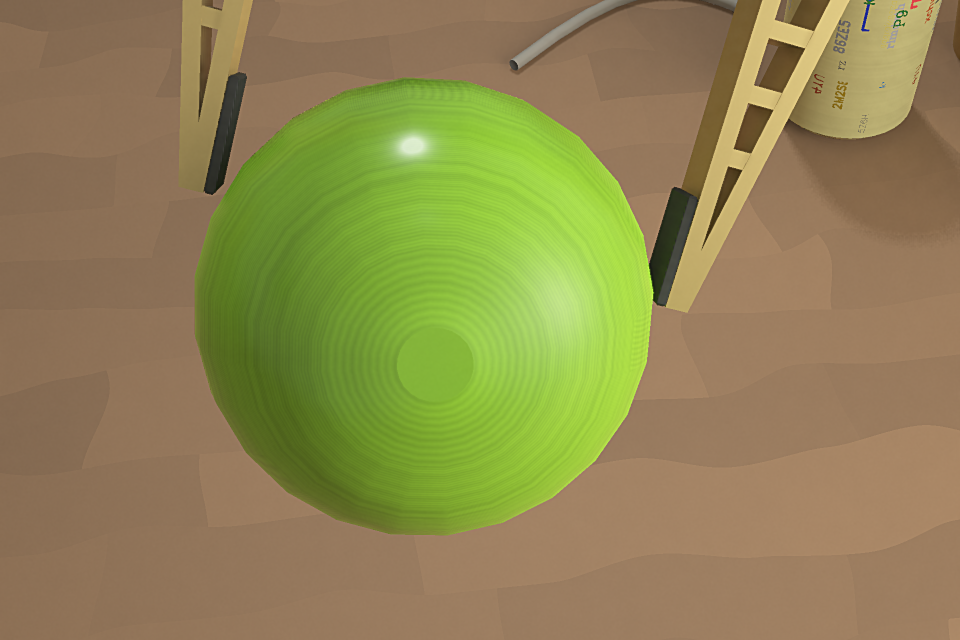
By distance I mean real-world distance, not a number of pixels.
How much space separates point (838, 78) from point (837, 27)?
27 mm

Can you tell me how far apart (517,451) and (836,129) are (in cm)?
43.0

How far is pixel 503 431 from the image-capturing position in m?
0.183

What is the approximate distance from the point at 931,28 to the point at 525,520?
0.297 metres

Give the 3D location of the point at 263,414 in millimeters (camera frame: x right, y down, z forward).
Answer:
(-34, 15, 187)

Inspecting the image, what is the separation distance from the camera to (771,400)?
0.476 m

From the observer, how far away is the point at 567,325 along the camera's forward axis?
0.182 m

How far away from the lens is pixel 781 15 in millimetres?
646

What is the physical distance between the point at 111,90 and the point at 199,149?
46.3cm

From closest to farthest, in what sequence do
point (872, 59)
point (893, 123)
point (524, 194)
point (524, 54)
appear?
point (524, 194) < point (872, 59) < point (893, 123) < point (524, 54)

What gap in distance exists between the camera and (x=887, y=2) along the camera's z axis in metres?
0.511

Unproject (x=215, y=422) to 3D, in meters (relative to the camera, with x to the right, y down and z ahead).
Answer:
(-0.108, 0.042, 0.482)

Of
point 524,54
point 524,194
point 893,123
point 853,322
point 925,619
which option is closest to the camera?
point 524,194

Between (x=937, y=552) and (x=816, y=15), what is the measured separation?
282mm

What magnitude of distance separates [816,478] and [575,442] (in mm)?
285

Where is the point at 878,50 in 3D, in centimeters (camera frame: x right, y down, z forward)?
(18.0, -12.1, 53.0)

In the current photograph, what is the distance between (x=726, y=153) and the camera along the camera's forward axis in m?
0.210

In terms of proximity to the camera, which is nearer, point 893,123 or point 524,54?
point 893,123

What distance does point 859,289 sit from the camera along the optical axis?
513mm

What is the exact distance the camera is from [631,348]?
19.4 centimetres

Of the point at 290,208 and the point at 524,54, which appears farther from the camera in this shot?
the point at 524,54

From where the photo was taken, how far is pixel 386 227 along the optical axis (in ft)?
0.578

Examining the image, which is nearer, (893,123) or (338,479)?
(338,479)
